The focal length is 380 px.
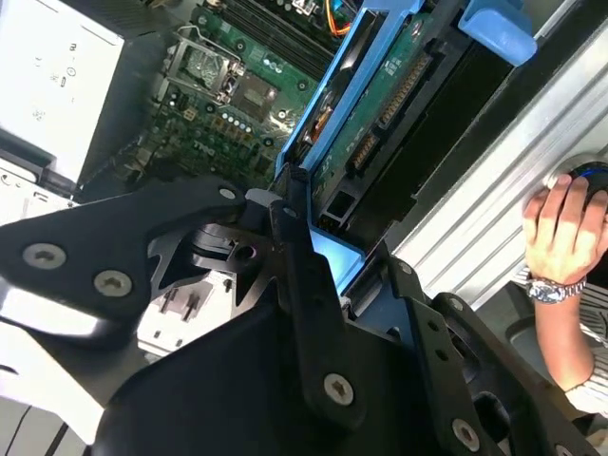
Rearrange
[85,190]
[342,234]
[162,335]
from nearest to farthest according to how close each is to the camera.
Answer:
1. [342,234]
2. [85,190]
3. [162,335]

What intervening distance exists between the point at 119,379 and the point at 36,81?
0.29 m

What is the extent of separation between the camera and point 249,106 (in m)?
0.41

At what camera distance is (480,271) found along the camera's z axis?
55.6 cm

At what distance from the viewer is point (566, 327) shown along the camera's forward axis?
56.8 cm

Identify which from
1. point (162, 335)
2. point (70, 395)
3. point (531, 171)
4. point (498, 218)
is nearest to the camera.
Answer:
point (70, 395)

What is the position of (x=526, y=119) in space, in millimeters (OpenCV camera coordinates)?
(262, -125, 436)

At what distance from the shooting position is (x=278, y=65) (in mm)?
393

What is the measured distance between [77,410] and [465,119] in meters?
0.12

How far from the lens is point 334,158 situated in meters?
0.14

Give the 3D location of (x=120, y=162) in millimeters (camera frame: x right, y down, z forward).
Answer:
(-185, -65, 382)

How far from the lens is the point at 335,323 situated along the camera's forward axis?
0.257 feet

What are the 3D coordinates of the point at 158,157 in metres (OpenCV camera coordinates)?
(-0.153, -0.073, 0.399)

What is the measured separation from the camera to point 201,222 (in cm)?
9.8

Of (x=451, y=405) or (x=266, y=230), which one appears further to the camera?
(x=266, y=230)

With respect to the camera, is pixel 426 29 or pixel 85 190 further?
pixel 85 190

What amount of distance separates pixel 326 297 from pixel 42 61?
11.49 inches

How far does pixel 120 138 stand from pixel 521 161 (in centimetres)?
46.2

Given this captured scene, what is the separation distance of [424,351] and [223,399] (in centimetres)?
4.6

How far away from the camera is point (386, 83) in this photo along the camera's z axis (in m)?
0.12

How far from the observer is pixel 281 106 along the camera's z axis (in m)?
0.41

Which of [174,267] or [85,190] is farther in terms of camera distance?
[85,190]

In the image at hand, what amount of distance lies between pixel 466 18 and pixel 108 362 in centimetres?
11.4
